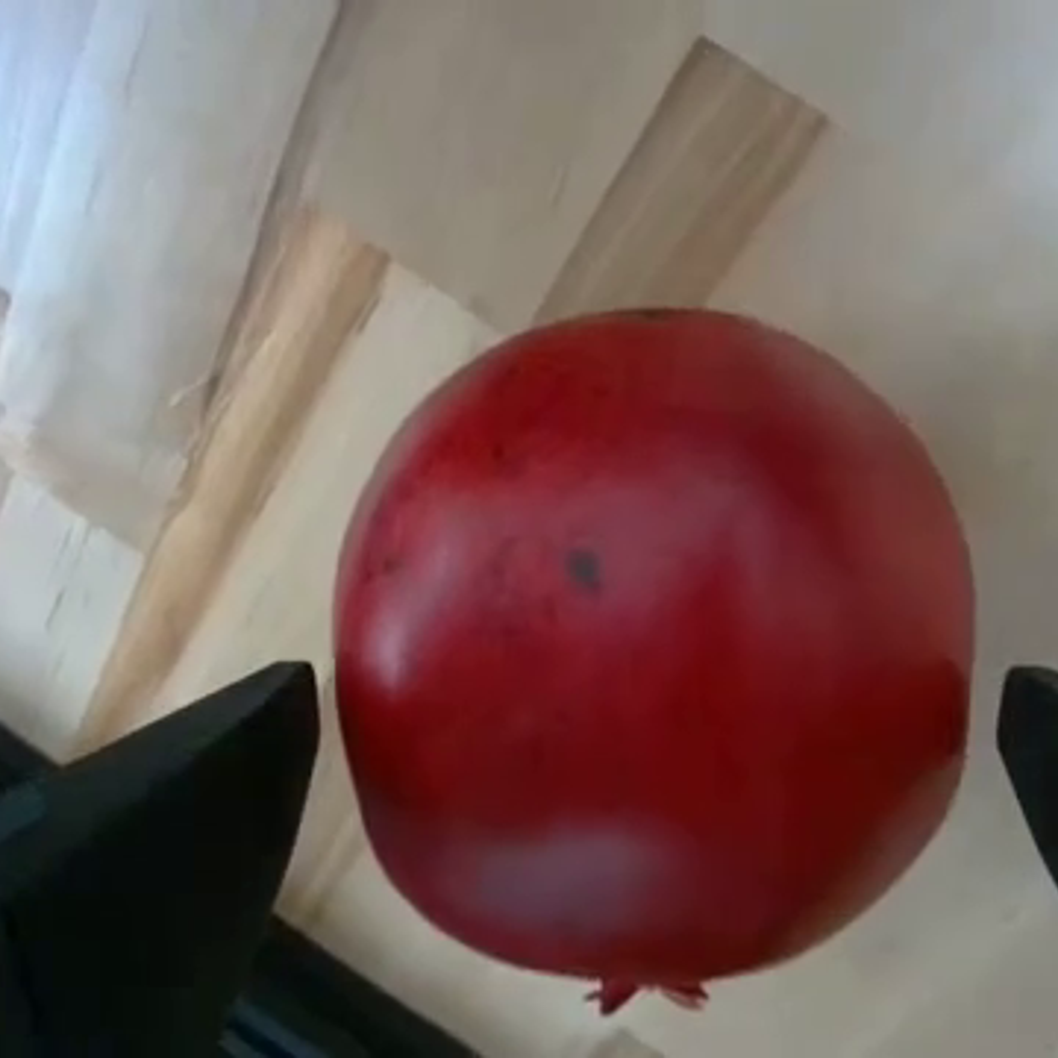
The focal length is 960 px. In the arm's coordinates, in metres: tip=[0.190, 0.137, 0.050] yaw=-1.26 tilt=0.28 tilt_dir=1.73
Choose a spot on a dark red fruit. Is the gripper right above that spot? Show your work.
Dark red fruit: pixel (650, 589)
Spot straight below the gripper: (666, 703)
Offset right in the picture ≈ 0.002 m
Offset up in the picture ≈ 0.020 m
Picture right, in the arm's axes = (cos(yaw), sin(yaw)) = (cos(-1.26), sin(-1.26)) = (0.306, -0.952)
Picture up, in the arm's axes = (-sin(yaw), cos(yaw)) = (0.952, 0.306)
Move = offset right · picture right + offset up · picture up = 0.002 · (0.306, -0.952) + 0.020 · (0.952, 0.306) = (0.020, 0.004) m
New position = tip + move = (0.190, 0.137) + (0.020, 0.004) = (0.210, 0.141) m
Length of the move = √(0.020² + 0.004²) = 0.02040 m
Lined up (within 0.02 m)? 0.02040 ≥ 0.02, so no
